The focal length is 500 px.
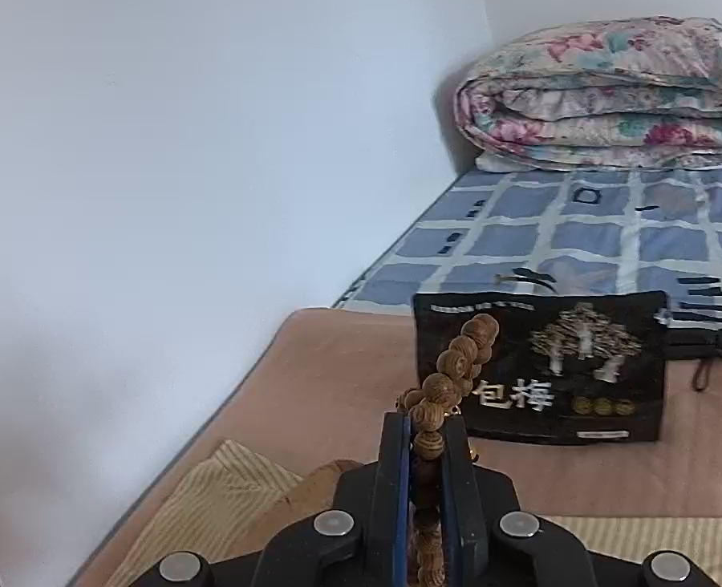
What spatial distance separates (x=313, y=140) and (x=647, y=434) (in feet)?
2.092

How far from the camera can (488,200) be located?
1.032 m

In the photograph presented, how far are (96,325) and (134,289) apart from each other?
64mm

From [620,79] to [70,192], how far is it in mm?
1011

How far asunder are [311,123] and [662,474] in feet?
2.264

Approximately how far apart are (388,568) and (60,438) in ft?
1.727

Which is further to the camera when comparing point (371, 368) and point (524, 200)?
point (524, 200)

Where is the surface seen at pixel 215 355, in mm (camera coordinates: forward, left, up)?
(642, 197, -82)

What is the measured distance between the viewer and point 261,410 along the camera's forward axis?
60.6cm

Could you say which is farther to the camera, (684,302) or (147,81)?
(684,302)

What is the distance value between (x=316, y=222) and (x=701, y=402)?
616mm

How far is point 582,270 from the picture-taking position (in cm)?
68.7

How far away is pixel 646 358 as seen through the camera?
0.367 meters

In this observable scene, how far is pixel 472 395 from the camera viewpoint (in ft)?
1.503

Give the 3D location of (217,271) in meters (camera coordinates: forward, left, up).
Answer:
(0.639, 0.191, 0.029)

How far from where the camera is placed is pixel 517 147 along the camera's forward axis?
1.071m

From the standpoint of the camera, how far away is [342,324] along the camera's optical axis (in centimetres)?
71.3

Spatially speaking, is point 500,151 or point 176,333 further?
point 500,151

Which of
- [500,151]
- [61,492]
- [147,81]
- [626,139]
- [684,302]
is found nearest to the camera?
[61,492]

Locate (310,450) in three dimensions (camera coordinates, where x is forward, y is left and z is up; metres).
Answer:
(0.527, 0.058, -0.173)

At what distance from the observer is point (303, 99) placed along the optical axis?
744 mm

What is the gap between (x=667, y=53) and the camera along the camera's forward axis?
777mm

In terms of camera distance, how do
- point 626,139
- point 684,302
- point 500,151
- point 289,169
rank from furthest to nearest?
point 500,151 → point 626,139 → point 289,169 → point 684,302
